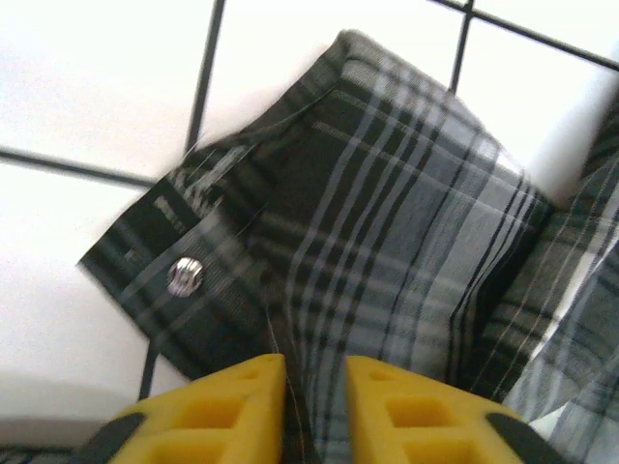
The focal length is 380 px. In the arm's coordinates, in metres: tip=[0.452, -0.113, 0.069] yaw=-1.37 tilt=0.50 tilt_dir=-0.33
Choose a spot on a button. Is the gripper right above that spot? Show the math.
Button: pixel (184, 275)
Where the gripper would land: (276, 322)
Error right in the picture ~ -0.033 m
Error up in the picture ~ 0.018 m
Picture right, in the arm's axes = (cos(yaw), sin(yaw)) = (cos(-1.37), sin(-1.37)) = (0.199, -0.980)
Picture up, in the arm's axes = (-sin(yaw), cos(yaw)) = (0.980, 0.199)
Move = error right * picture right + error up * picture up = -0.033 * (0.199, -0.980) + 0.018 * (0.980, 0.199) = (0.011, 0.036) m
Target = tip + move = (0.452, -0.113) + (0.011, 0.036) = (0.463, -0.077) m
Distance to move = sqrt(0.011**2 + 0.036**2) = 0.038 m
Lined up (within 0.02 m)? 0.038 >= 0.02, so no
